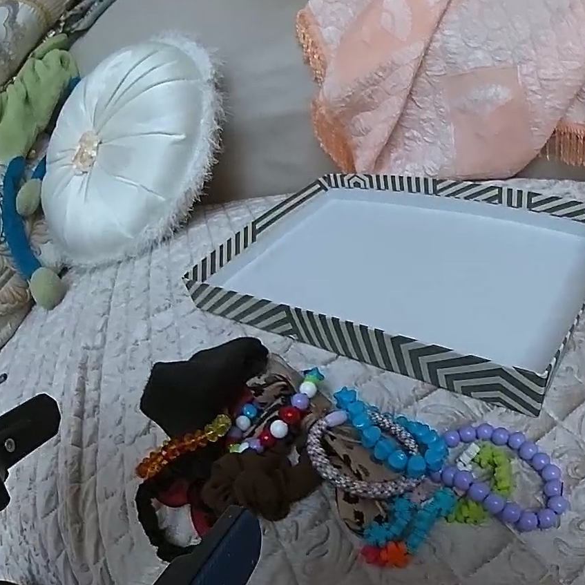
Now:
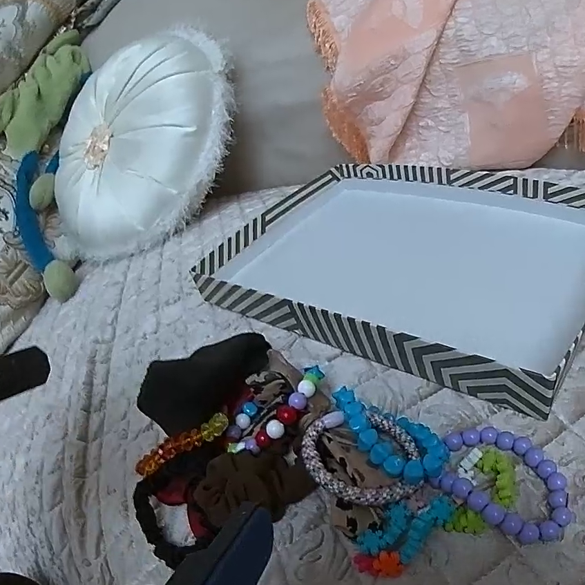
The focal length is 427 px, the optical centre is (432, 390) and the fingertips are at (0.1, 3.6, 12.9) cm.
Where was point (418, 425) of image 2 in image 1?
[416, 423]
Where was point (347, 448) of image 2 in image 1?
[350, 445]
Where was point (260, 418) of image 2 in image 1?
[261, 420]
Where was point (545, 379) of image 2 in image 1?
[538, 377]
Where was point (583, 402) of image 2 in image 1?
[571, 399]
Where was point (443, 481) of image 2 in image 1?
[444, 475]
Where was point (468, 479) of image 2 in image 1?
[468, 472]
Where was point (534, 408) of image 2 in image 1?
[526, 405]
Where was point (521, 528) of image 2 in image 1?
[520, 517]
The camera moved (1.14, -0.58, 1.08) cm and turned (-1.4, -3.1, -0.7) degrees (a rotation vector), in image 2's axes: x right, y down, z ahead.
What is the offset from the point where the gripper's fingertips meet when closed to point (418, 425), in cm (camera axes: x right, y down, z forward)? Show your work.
Match in image 1: (416, 423)
Lens distortion: small
With the camera's turn undone = (416, 423) rotated by (1.4, 3.1, 0.7) degrees = (439, 412)
Shift in x = 439 − 418 = 21 px
Pixels from centre = 439 − 432 = 7 px
Depth = (focal length × move right − pixels from centre × move ahead) ÷ shift = (427 × 1.14 − 7 × 1.08) ÷ 21 = (486.78 − 7.56) ÷ 21 = 479.22 ÷ 21 = 22.8 cm
Right of the camera = (x − centre x) × depth ÷ focal length = (418 − 432) × 22.8 ÷ 427 = -0.7 cm
Down from the camera = (y − centre y) × depth ÷ focal length = (425 − 390) × 22.8 ÷ 427 = 1.9 cm
Offset = (right, down, depth) − fingertips = (-0.7, 1.9, 22.8) − (0.1, 3.6, 12.9) = (-0.8, -1.7, 9.9) cm
Is that point where the fingertips would close? no
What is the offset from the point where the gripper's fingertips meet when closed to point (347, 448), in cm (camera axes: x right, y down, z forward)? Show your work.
Match in image 1: (350, 445)
Lens distortion: small
With the camera's turn undone = (350, 445) rotated by (1.4, 3.1, 0.7) degrees = (373, 433)
Shift in x = 373 − 347 = 26 px
Pixels from centre = 373 − 432 = -59 px
Depth = (focal length × move right − pixels from centre × move ahead) ÷ shift = (427 × 1.14 − (-59) × 1.08) ÷ 26 = (486.78 − (-63.72)) ÷ 26 = 550.5 ÷ 26 = 21.2 cm
Right of the camera = (x − centre x) × depth ÷ focal length = (347 − 432) × 21.2 ÷ 427 = -4.2 cm
Down from the camera = (y − centre y) × depth ÷ focal length = (448 − 390) × 21.2 ÷ 427 = 2.9 cm
Offset = (right, down, depth) − fingertips = (-4.2, 2.9, 21.2) − (0.1, 3.6, 12.9) = (-4.3, -0.7, 8.3) cm
Is that point where the fingertips would close? no
